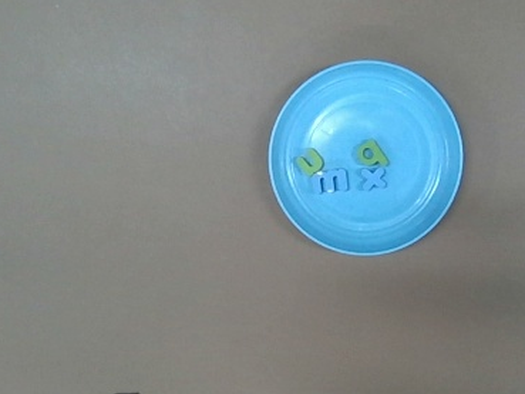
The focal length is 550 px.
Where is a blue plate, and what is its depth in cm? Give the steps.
Position in the image: (363, 100)
Opposite edges: (268, 157), (463, 157)
Size in pixels = 463 - 268 = 195 px
True size: about 20.1 cm
Distance = focal length * true size / size in pixels = 550 * 20.1 / 195 = 56.7 cm
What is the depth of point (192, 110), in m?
0.58
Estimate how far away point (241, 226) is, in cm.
60.2
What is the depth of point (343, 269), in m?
0.61
